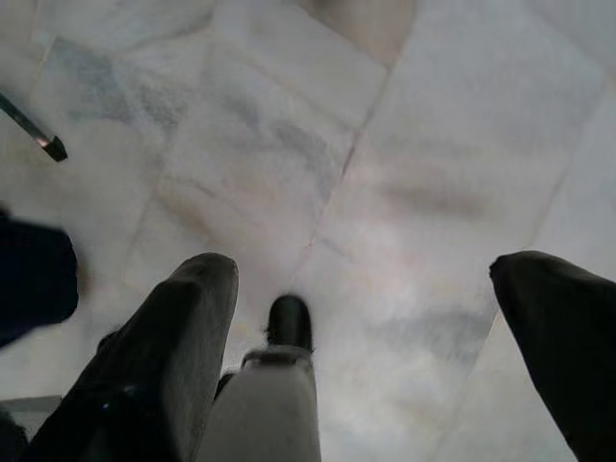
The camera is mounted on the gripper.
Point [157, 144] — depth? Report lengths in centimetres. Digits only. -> 66.0
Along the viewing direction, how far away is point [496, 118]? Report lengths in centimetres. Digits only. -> 63.7
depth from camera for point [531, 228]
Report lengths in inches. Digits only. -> 25.2
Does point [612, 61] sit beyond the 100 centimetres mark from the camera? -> no
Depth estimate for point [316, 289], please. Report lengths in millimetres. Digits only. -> 651
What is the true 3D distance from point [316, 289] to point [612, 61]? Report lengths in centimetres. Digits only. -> 60.9
